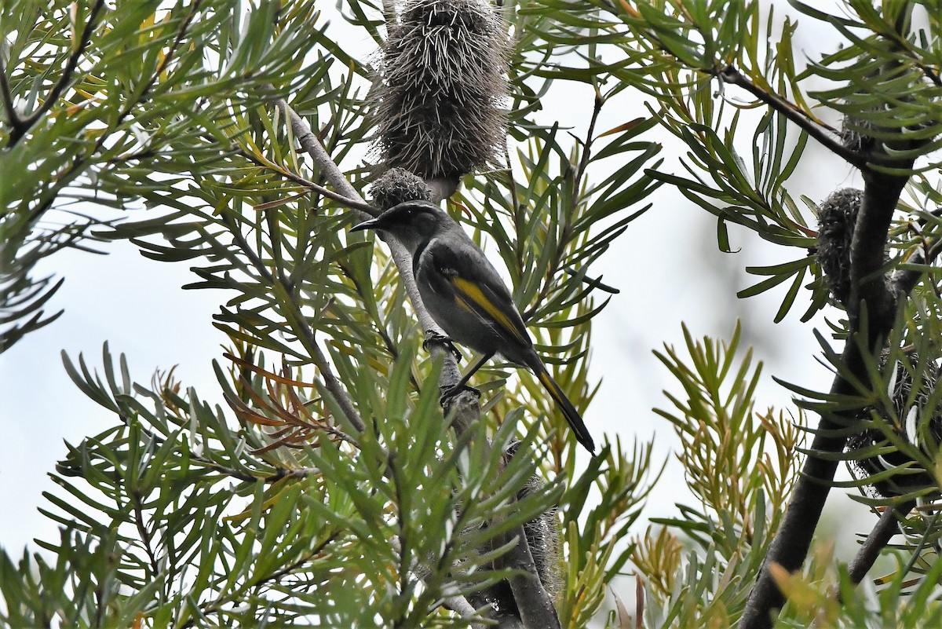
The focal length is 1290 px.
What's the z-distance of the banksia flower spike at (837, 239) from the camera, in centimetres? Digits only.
50.5
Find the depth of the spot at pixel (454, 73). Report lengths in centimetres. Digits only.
76.5
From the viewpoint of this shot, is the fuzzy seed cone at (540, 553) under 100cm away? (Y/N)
Y
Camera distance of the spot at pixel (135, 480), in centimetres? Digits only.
49.7
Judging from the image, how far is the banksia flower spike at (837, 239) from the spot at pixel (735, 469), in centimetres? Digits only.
21.8
